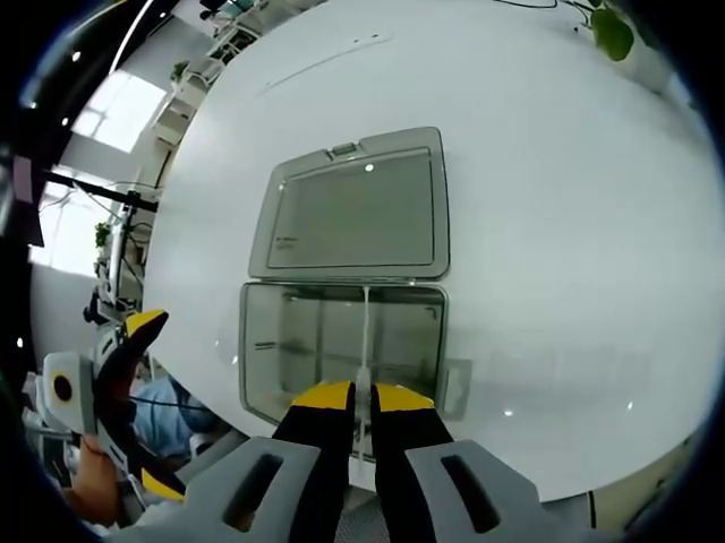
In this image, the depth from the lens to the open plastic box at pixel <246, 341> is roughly 18.1 cm.
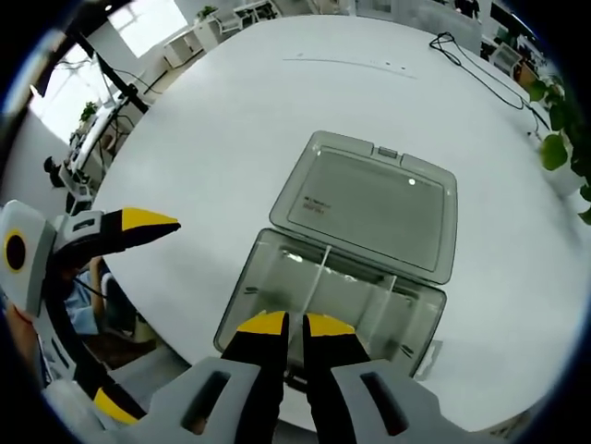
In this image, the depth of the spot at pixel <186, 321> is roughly 18.9 cm.
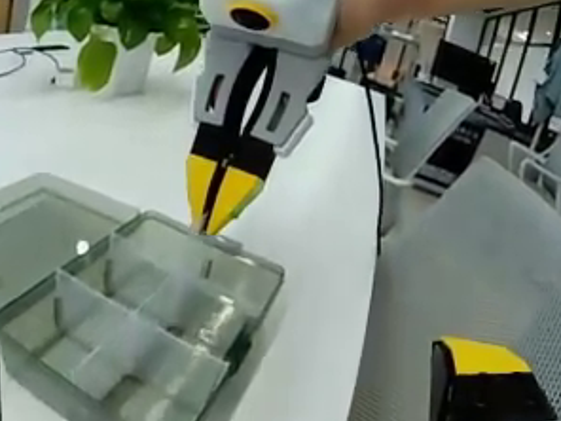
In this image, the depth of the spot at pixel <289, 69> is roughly 23.3 cm.
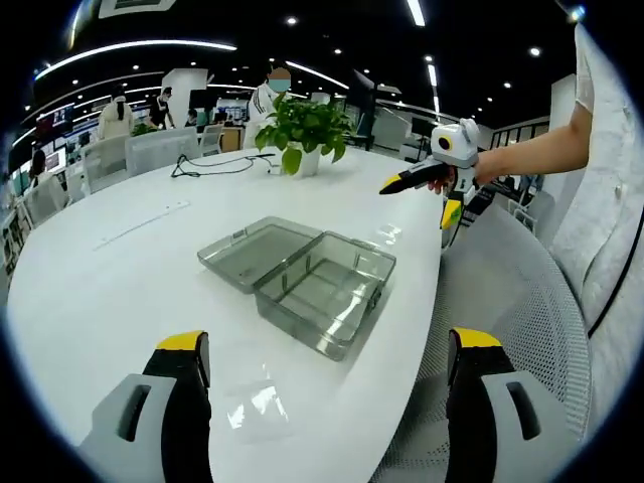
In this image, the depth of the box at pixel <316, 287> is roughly 27.9 cm.
